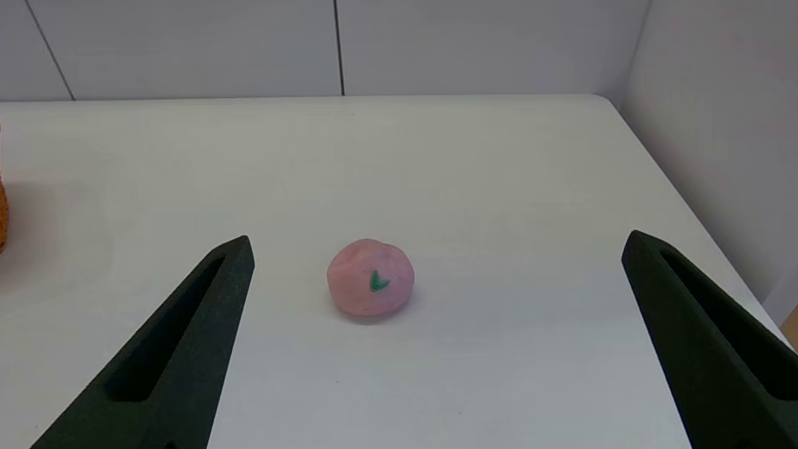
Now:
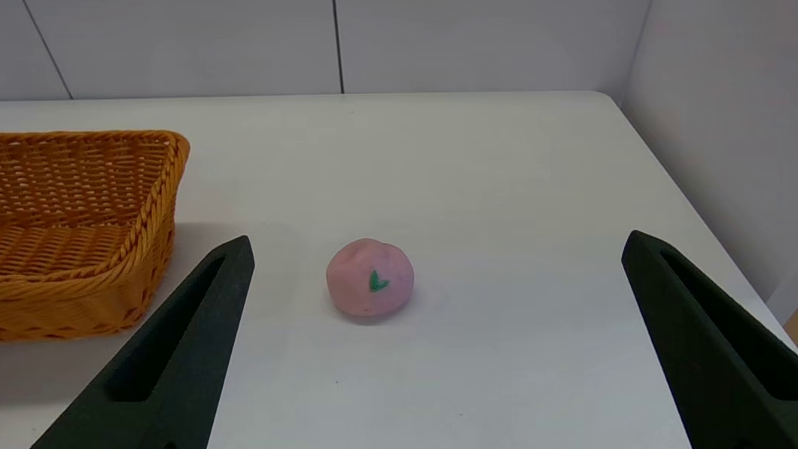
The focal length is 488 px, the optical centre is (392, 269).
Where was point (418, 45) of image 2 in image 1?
[418, 48]
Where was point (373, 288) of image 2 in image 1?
[374, 288]
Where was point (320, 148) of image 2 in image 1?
[320, 149]
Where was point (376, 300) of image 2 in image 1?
[376, 300]
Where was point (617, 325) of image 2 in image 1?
[615, 326]
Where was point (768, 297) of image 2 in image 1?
[764, 299]
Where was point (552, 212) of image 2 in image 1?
[551, 213]
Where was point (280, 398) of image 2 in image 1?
[280, 397]
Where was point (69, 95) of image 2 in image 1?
[71, 96]
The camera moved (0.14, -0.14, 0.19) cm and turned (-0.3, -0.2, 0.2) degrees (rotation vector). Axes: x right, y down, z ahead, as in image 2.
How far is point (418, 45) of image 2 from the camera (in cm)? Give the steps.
Match in image 1: (418, 48)
Lens distortion: small
With the camera's turn undone = (418, 48) rotated by (0.3, 0.2, -0.2) degrees = (419, 45)
Disparity in x = 419 - 418 = 1 px, too small to triangulate
Estimated depth ~ 63.2 cm
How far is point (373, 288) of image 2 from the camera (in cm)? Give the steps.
Match in image 1: (374, 288)
Lens distortion: small
With the camera's turn undone = (374, 288) rotated by (0.3, 0.2, -0.2) degrees = (376, 285)
Disparity in x = 376 - 373 = 3 px, too small to triangulate
Estimated depth ~ 32.5 cm
